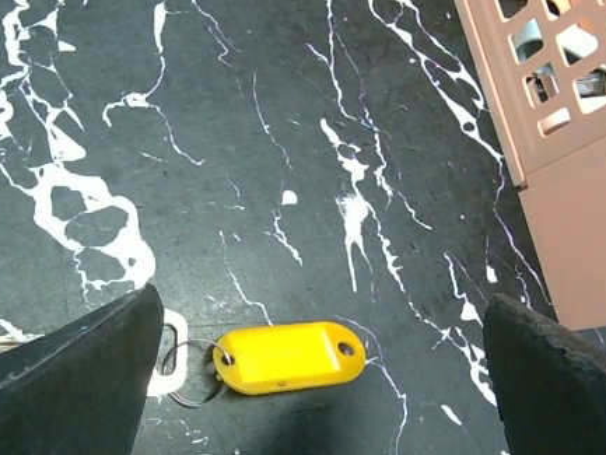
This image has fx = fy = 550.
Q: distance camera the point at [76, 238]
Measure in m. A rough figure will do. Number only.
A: 0.16
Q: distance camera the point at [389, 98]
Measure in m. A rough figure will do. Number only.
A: 0.22
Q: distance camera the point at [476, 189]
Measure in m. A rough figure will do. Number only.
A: 0.23
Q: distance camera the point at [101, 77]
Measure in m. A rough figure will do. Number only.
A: 0.17
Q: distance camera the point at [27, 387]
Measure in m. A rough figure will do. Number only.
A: 0.09
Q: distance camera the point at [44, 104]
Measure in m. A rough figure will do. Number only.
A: 0.16
